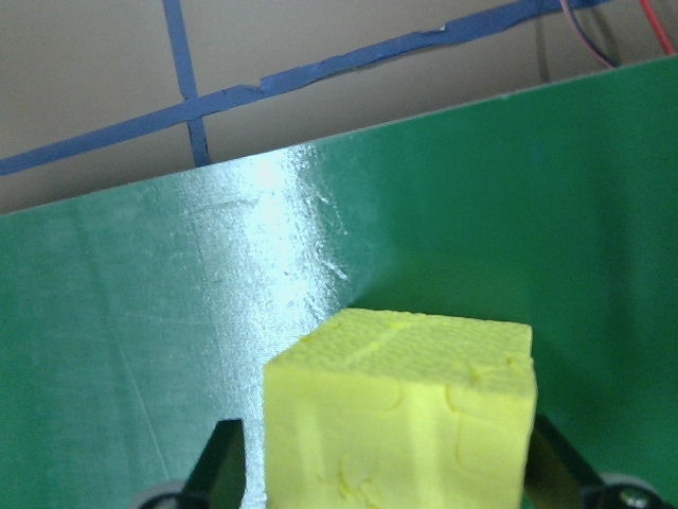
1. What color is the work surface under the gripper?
Green, slightly glossy
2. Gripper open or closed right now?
Open, jaws apart
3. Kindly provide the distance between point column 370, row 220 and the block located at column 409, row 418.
Around 67 millimetres, point to point.
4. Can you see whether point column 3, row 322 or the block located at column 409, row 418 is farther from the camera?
Point column 3, row 322 is deeper.
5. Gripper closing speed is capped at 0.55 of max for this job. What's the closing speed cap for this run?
0.55 of max
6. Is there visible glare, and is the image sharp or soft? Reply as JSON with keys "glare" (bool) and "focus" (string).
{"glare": true, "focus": "soft"}
